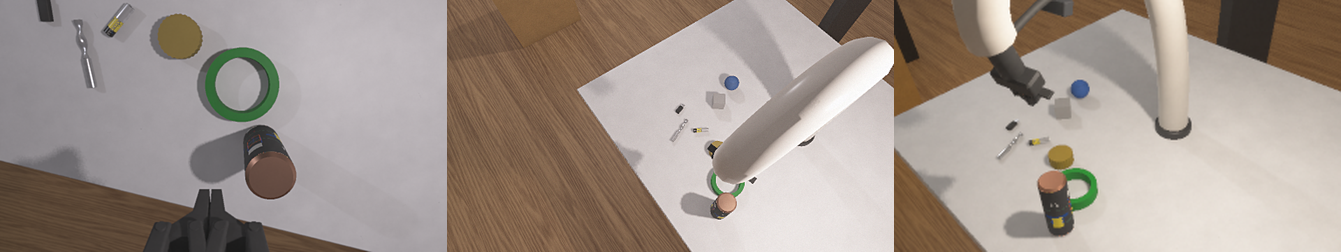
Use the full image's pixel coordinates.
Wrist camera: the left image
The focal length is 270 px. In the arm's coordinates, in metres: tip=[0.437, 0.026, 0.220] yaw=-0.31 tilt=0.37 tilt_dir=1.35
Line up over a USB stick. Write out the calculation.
USB stick: pixel (45, 10)
Where the gripper would land: (228, 116)
Offset right in the image: about -0.250 m
Offset up in the image: about 0.147 m
Image right, in the arm's axes = (cos(yaw), sin(yaw)) = (cos(-0.31), sin(-0.31)) = (0.952, -0.305)
Image up, in the arm's axes = (-sin(yaw), cos(yaw)) = (0.305, 0.952)
Move = offset right * image right + offset up * image up = -0.250 * (0.952, -0.305) + 0.147 * (0.305, 0.952) = (-0.193, 0.216) m
Target = tip + move = (0.437, 0.026) + (-0.193, 0.216) = (0.244, 0.242) m
Length of the move = sqrt((-0.193)^2 + 0.216^2) = 0.290 m
Lined up already (within 0.02 m)? 0.290 >= 0.02, so no
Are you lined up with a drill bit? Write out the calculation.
Drill bit: pixel (86, 56)
Where the gripper would land: (228, 116)
Offset right in the image: about -0.201 m
Offset up in the image: about 0.084 m
Image right, in the arm's axes = (cos(yaw), sin(yaw)) = (cos(-0.31), sin(-0.31)) = (0.952, -0.305)
Image up, in the arm's axes = (-sin(yaw), cos(yaw)) = (0.305, 0.952)
Move = offset right * image right + offset up * image up = -0.201 * (0.952, -0.305) + 0.084 * (0.305, 0.952) = (-0.166, 0.141) m
Target = tip + move = (0.437, 0.026) + (-0.166, 0.141) = (0.271, 0.167) m
Length of the move = sqrt((-0.166)^2 + 0.141^2) = 0.218 m
Lined up (within 0.02 m)? 0.218 >= 0.02, so no
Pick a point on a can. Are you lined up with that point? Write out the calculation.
Can: pixel (267, 164)
Where the gripper would land: (228, 116)
Offset right in the image: about 0.044 m
Offset up in the image: about -0.028 m
Image right, in the arm's axes = (cos(yaw), sin(yaw)) = (cos(-0.31), sin(-0.31)) = (0.952, -0.305)
Image up, in the arm's axes = (-sin(yaw), cos(yaw)) = (0.305, 0.952)
Move = offset right * image right + offset up * image up = 0.044 * (0.952, -0.305) + (-0.028) * (0.305, 0.952) = (0.033, -0.040) m
Target = tip + move = (0.437, 0.026) + (0.033, -0.040) = (0.470, -0.014) m
Length of the move = sqrt(0.033^2 + (-0.040)^2) = 0.052 m
Lined up (within 0.02 m)? 0.052 >= 0.02, so no
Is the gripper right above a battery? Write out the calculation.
Battery: pixel (118, 19)
Where the gripper would land: (228, 116)
Offset right in the image: about -0.146 m
Offset up in the image: about 0.132 m
Image right, in the arm's axes = (cos(yaw), sin(yaw)) = (cos(-0.31), sin(-0.31)) = (0.952, -0.305)
Image up, in the arm's axes = (-sin(yaw), cos(yaw)) = (0.305, 0.952)
Move = offset right * image right + offset up * image up = -0.146 * (0.952, -0.305) + 0.132 * (0.305, 0.952) = (-0.099, 0.170) m
Target = tip + move = (0.437, 0.026) + (-0.099, 0.170) = (0.338, 0.196) m
Length of the move = sqrt((-0.099)^2 + 0.170^2) = 0.197 m
Lined up (within 0.02 m)? 0.197 >= 0.02, so no
